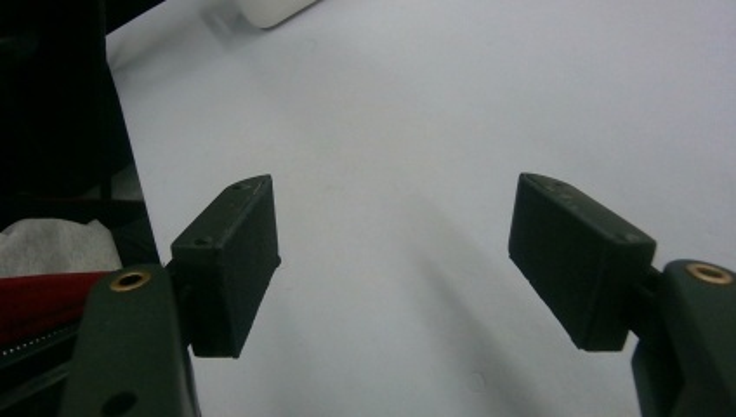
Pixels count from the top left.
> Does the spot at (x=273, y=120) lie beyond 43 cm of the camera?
No
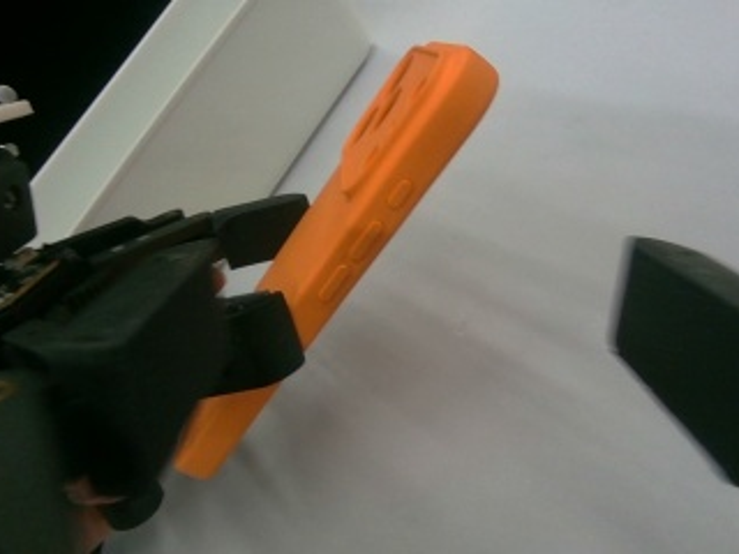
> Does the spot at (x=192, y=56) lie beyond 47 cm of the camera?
No
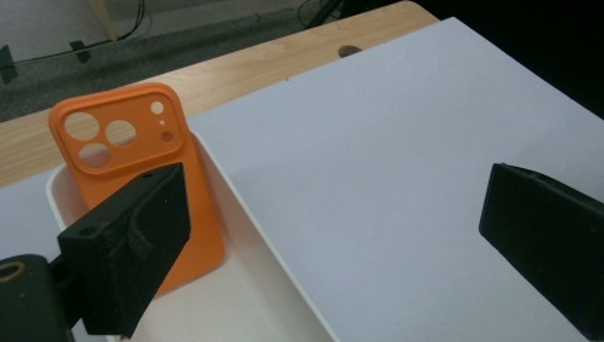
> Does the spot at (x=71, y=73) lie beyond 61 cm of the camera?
Yes
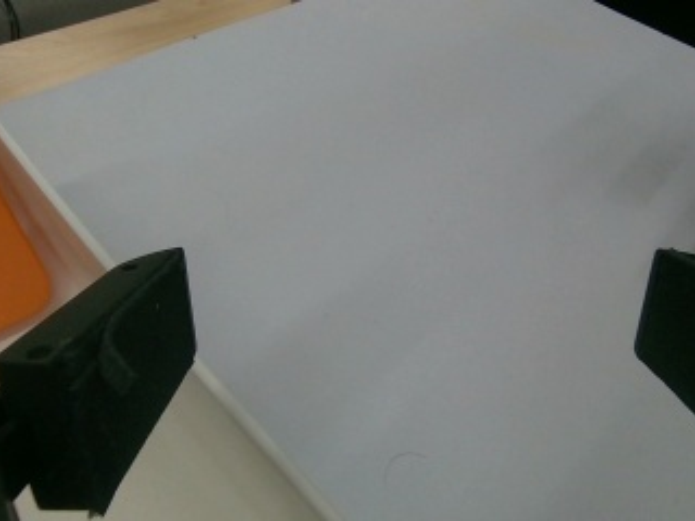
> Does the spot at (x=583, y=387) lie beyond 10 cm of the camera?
Yes
